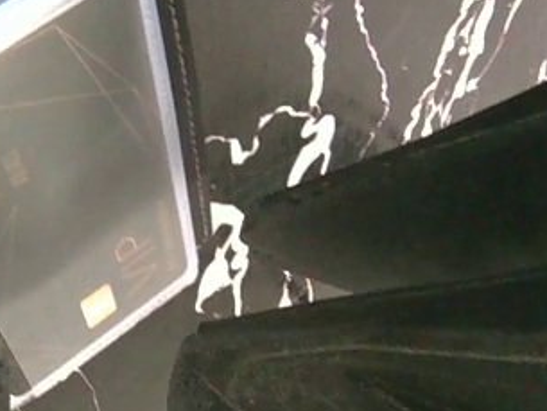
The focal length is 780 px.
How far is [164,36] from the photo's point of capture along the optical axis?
16.3 centimetres

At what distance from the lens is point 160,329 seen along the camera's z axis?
8.94 inches

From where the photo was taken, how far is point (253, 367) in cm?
13.5

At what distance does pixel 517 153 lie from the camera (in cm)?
15.4

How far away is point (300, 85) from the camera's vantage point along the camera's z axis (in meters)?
0.221

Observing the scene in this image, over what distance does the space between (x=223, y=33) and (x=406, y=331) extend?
3.56 inches

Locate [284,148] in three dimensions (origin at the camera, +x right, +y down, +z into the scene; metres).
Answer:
(0.002, -0.016, 0.230)

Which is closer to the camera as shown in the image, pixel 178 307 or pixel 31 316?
pixel 31 316

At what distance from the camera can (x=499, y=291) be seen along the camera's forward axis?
115 mm

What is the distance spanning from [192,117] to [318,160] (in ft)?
0.239

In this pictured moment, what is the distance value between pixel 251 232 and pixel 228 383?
50 mm

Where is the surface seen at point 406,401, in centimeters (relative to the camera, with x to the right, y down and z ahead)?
(2.1, 3.1, 12.9)

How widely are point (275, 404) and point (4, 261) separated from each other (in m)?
0.058

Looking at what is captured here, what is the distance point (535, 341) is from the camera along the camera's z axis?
0.349 feet

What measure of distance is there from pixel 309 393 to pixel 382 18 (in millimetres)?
135

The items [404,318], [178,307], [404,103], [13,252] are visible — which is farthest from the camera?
[404,103]

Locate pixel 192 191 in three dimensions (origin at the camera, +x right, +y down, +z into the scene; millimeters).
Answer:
(-20, -3, 193)

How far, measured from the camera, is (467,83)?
312mm

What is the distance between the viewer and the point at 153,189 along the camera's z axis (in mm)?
168

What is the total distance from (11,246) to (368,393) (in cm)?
7.1

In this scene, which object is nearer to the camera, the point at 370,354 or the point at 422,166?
the point at 370,354

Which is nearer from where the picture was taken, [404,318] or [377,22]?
[404,318]

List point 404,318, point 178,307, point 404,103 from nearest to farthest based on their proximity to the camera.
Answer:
point 404,318 < point 178,307 < point 404,103
